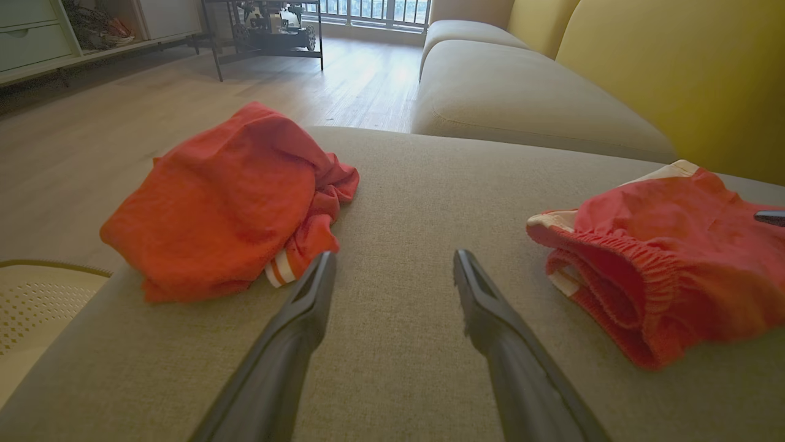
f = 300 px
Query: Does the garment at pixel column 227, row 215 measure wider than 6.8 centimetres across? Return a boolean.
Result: True
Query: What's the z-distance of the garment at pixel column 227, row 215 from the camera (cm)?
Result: 19.6 centimetres.
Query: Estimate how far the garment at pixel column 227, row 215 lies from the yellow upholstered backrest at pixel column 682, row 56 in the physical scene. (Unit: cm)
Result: 102.9 centimetres.
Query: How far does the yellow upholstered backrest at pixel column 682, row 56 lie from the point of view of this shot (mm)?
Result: 679 millimetres.
